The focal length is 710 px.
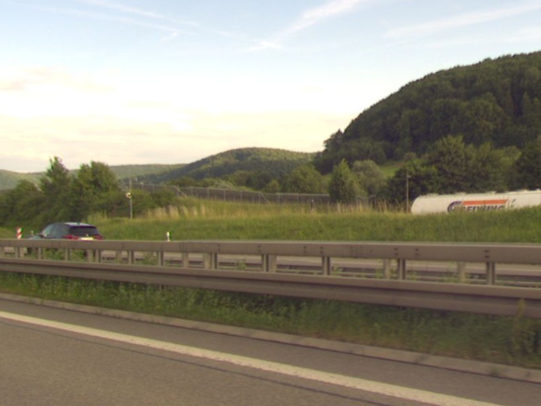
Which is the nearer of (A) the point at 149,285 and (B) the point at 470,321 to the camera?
(B) the point at 470,321

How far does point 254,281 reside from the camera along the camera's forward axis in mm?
10484

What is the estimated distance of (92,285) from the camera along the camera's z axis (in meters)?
14.7

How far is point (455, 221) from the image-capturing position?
33.4 m

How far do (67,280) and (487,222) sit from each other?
2141cm

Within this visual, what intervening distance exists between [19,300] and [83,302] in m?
2.27

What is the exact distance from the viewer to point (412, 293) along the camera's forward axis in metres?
8.12

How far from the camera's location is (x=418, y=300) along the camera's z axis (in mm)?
8051

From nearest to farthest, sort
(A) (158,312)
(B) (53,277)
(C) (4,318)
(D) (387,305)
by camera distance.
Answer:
1. (D) (387,305)
2. (A) (158,312)
3. (C) (4,318)
4. (B) (53,277)

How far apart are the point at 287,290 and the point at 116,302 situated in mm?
4296

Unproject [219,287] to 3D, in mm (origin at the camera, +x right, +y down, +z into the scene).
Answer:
(-735, 1254, 10982)

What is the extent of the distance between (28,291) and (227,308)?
6.64 metres

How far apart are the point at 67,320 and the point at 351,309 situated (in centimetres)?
522

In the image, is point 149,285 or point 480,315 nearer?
point 480,315

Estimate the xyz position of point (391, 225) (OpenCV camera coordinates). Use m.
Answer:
(6.33, 1.14, 36.34)

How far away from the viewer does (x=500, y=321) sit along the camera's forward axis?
7.59 meters

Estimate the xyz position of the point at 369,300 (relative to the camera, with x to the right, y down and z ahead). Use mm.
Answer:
(1234, 1164, 8648)

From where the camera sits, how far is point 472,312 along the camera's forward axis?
7.90 metres

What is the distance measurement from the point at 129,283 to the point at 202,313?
277cm

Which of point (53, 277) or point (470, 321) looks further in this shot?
point (53, 277)

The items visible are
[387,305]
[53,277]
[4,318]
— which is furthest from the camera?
[53,277]

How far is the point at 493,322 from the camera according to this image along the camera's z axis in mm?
7361

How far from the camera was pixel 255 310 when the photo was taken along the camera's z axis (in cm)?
1074
